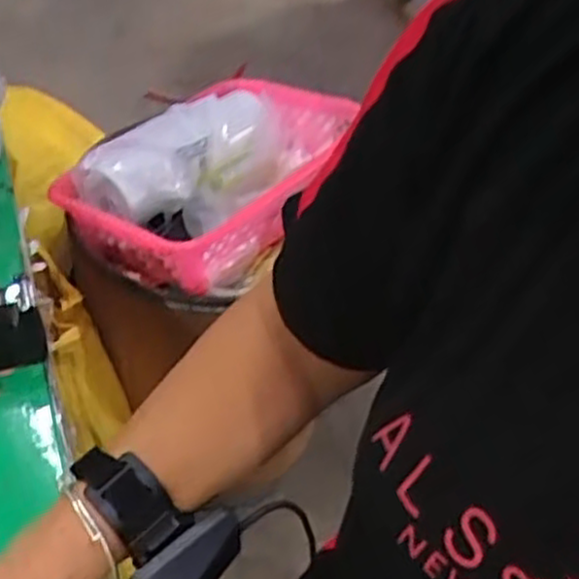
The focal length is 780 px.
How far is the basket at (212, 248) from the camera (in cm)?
96.7
